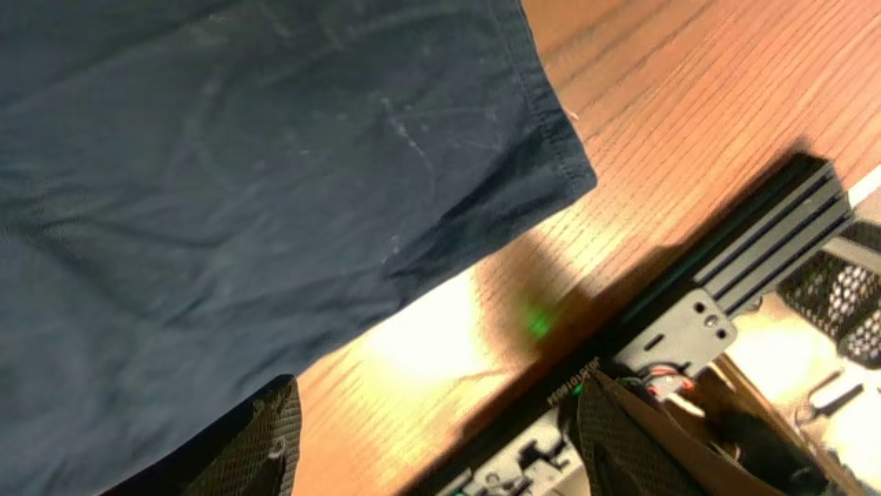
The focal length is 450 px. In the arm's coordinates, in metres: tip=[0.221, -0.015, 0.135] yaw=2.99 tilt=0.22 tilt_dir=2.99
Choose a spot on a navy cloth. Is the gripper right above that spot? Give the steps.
Navy cloth: at (277, 156)
Going straight down, the gripper lands at: (372, 194)
Offset right in the picture ≈ -0.044 m
Offset up in the picture ≈ 0.023 m
Picture right, in the arm's axes = (cos(yaw), sin(yaw)) = (cos(2.99), sin(2.99)) = (-0.989, 0.151)
Picture up, in the arm's axes = (-sin(yaw), cos(yaw)) = (-0.151, -0.989)
Move = offset right * picture right + offset up * picture up = -0.044 * (-0.989, 0.151) + 0.023 * (-0.151, -0.989) = (0.040, -0.029) m
New position = tip + move = (0.221, -0.015) + (0.040, -0.029) = (0.261, -0.044) m
Length of the move = sqrt(0.040^2 + (-0.029)^2) = 0.049 m
Lined up (within 0.02 m)? 0.049 >= 0.02, so no
